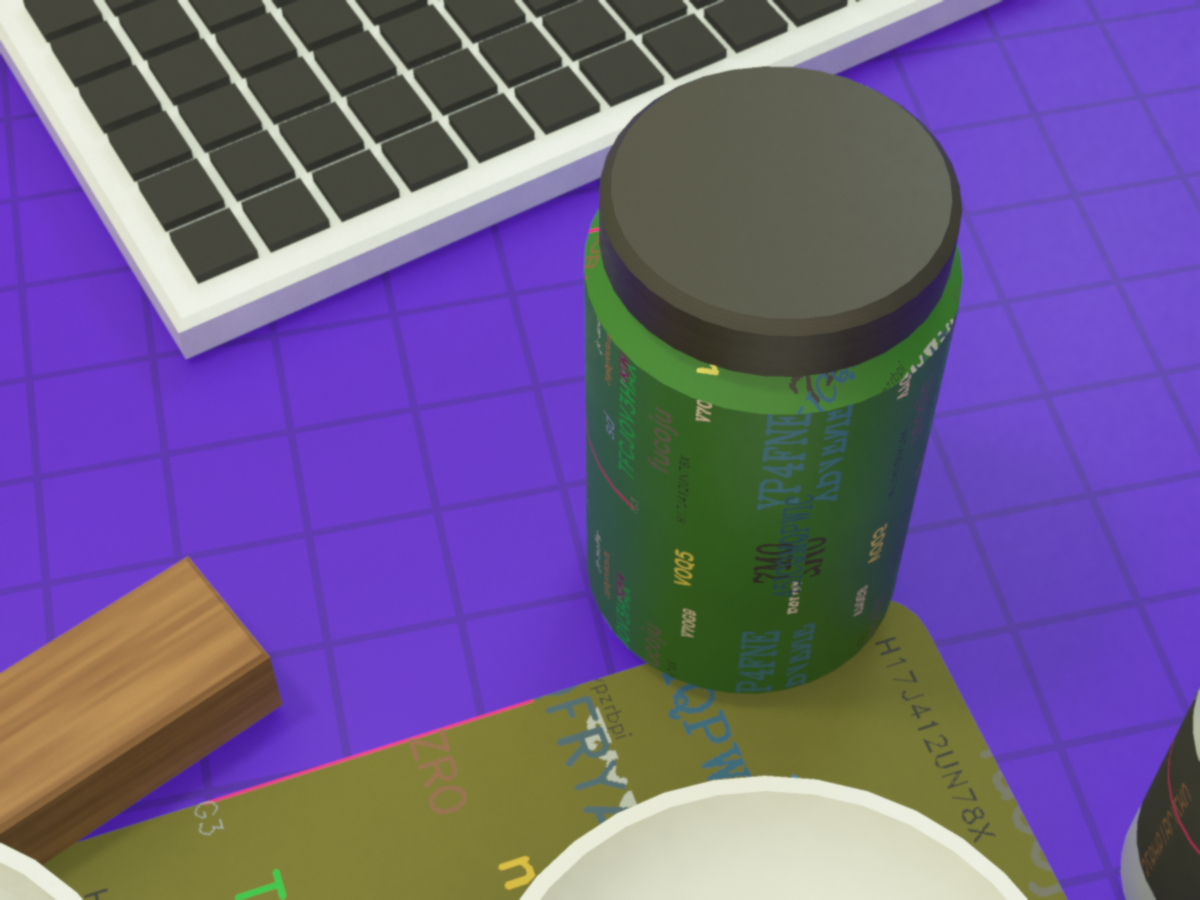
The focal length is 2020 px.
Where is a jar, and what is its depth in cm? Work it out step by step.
Location: (762, 370)
Endpoints: (585, 380), (941, 380)
Apparent span = 941 - 585 = 356 px
True span ~ 6.5 cm
Distance from the camera = focal length * true span / apparent span = 2020 * 6.5 / 356 = 36.9 cm
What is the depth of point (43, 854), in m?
0.404
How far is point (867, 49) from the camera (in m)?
0.536
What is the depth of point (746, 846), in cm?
38.2
